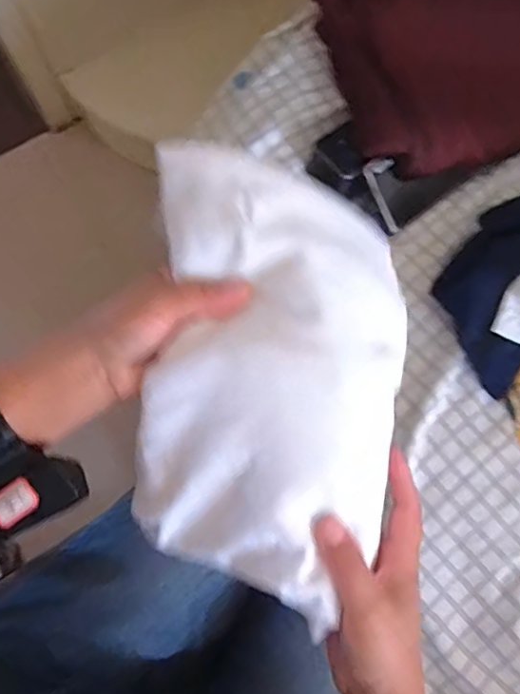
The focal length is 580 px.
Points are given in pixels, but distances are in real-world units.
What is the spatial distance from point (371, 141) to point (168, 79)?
36.15 inches

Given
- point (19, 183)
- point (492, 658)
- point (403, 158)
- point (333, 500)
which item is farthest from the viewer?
point (19, 183)

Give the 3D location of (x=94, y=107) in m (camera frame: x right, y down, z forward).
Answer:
(-0.347, -0.503, 1.294)

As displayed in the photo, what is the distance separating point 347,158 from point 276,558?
396 mm

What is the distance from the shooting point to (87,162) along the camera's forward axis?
136.2cm

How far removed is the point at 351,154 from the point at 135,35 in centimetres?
88.4

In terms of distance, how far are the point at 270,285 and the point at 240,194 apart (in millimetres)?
56

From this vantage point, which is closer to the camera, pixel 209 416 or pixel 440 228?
pixel 209 416

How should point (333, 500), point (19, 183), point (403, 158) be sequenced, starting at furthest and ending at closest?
point (19, 183), point (403, 158), point (333, 500)

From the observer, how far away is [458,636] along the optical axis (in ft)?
1.599

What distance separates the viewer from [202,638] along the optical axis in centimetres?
50.6

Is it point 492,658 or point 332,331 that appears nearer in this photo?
point 332,331

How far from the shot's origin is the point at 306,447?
13.11 inches

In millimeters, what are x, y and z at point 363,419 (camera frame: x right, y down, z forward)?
(62, 44, 340)

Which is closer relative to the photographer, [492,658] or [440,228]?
[492,658]

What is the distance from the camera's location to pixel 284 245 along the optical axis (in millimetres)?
349

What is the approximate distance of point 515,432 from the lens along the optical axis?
52.2 centimetres

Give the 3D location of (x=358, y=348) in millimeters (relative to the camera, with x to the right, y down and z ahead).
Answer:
(59, 1, 344)

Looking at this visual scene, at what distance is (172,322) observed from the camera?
0.359m

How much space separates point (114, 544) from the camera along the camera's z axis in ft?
1.686

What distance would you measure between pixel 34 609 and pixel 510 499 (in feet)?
1.399

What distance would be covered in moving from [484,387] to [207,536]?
318mm

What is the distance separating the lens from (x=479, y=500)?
50.5 centimetres
